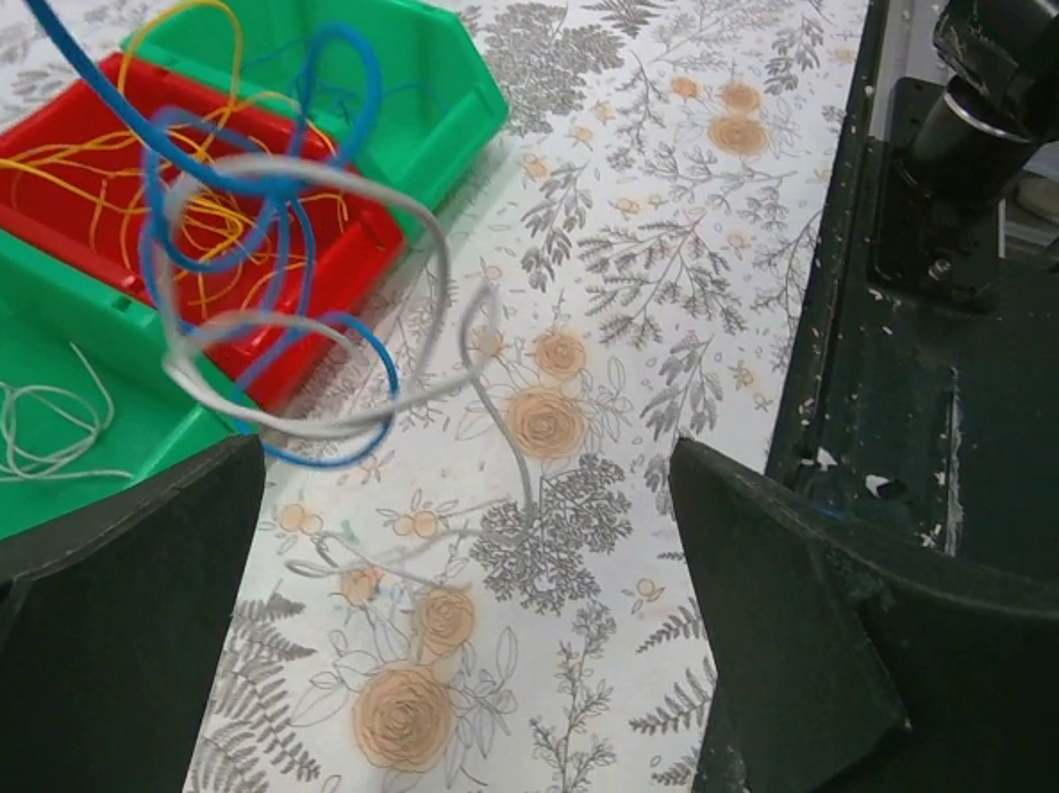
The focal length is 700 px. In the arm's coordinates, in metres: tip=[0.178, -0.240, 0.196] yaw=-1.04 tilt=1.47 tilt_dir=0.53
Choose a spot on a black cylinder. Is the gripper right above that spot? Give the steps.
Black cylinder: at (965, 158)
Spot straight below the gripper: (460, 646)
Error right in the picture ≈ 0.289 m
Error up in the picture ≈ 0.261 m
Picture right, in the arm's axes = (cos(yaw), sin(yaw)) = (cos(-1.04), sin(-1.04)) = (0.506, -0.862)
Picture up, in the arm's axes = (-sin(yaw), cos(yaw)) = (0.862, 0.506)
Move = error right × picture right + error up × picture up = 0.289 × (0.506, -0.862) + 0.261 × (0.862, 0.506) = (0.371, -0.117) m
New position = tip + move = (0.178, -0.240) + (0.371, -0.117) = (0.549, -0.357) m
Distance to move = √(0.371² + (-0.117)²) = 0.389 m
Lined up (within 0.02 m)? 0.389 ≥ 0.02, so no
